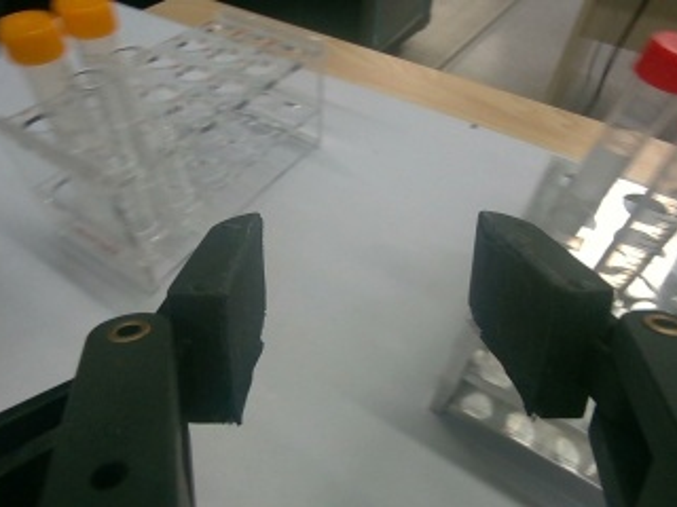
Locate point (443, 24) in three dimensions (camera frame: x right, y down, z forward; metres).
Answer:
(0.481, -1.055, 2.108)

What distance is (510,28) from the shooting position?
213.1 centimetres

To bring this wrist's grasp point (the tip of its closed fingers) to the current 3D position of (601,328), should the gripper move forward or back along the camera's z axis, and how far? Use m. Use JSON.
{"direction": "back", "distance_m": 0.037}

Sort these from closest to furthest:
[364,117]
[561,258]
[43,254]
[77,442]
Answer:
1. [77,442]
2. [561,258]
3. [43,254]
4. [364,117]

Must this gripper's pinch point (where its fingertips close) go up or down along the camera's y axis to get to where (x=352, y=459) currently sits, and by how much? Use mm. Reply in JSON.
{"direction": "down", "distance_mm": 75}

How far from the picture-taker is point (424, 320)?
23.0 centimetres

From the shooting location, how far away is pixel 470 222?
277mm

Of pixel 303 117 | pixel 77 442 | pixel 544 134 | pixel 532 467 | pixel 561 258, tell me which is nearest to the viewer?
pixel 77 442

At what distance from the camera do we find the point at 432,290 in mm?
242

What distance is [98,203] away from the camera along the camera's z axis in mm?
196

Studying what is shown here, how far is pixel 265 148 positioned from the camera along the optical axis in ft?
0.913

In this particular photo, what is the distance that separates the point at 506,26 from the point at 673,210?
2.358m

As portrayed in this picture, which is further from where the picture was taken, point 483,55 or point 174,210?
point 483,55

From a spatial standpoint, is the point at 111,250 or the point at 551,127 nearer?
the point at 111,250

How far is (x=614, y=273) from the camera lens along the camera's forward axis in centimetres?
15.8

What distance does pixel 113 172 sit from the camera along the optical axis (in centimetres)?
18.8

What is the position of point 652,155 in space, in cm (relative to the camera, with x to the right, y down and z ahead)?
(24.9, -7.8, 36.4)

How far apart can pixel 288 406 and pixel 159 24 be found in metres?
0.403

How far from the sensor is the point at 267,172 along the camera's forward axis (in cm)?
29.1

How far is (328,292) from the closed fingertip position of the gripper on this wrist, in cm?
12.8

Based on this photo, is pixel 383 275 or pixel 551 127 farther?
pixel 551 127

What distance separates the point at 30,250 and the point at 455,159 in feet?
0.873

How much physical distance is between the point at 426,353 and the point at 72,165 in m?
0.176

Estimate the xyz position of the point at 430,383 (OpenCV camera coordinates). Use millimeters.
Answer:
(42, 59, 208)

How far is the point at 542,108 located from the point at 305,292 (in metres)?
0.296

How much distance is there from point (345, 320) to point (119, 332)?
0.534 feet

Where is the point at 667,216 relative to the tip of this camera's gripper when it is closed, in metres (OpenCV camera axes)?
(0.096, -0.020, 0.032)
